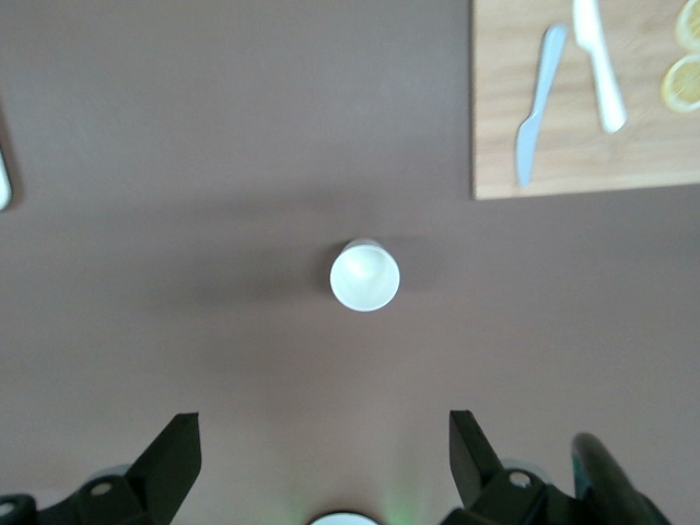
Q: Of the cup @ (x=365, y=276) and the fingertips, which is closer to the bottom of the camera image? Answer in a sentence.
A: The fingertips are closer to the bottom edge than the cup @ (x=365, y=276).
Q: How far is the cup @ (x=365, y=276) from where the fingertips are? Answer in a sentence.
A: The gap between the jaw tips and the cup @ (x=365, y=276) is about 0.387 m.
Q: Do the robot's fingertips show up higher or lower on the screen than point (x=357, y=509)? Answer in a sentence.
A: In the frame, the robot's fingertips appear higher than point (x=357, y=509).
